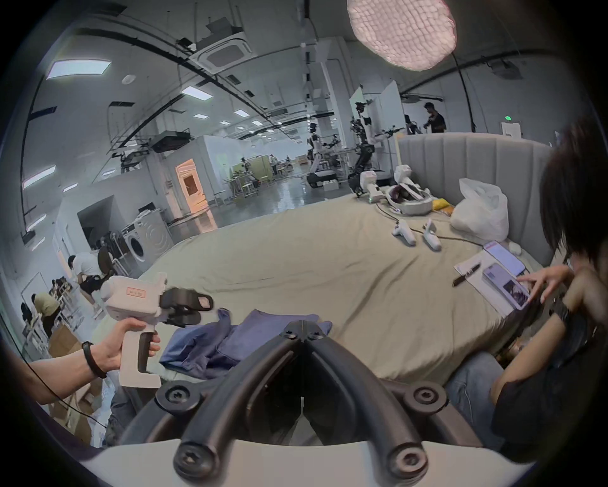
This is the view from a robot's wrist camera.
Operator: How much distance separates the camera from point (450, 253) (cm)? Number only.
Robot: 43.3
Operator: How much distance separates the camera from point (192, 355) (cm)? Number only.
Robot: 31.9
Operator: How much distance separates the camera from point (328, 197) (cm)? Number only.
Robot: 317.1
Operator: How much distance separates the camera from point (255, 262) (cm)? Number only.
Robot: 68.3
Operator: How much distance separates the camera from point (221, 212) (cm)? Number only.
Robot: 484.5
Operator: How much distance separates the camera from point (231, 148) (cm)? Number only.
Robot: 679.2
